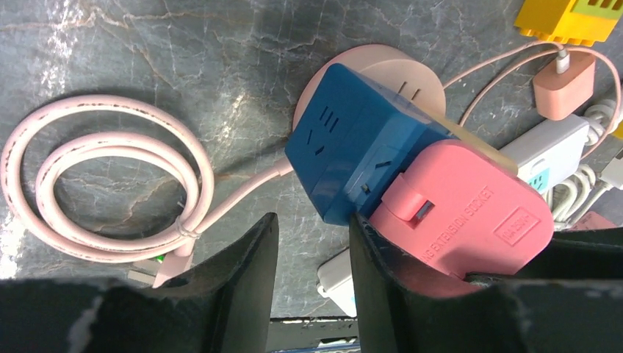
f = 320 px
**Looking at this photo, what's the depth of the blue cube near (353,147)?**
I'd say 13.2 centimeters.

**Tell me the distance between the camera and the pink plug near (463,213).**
Around 12.7 centimeters.

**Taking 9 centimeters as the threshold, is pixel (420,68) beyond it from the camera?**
Yes.

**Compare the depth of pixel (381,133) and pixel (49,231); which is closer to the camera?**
Pixel (381,133), I think.

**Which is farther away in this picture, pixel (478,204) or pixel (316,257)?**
Pixel (316,257) is the farther one.

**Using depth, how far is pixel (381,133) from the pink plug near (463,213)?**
Close to 4.6 centimeters.

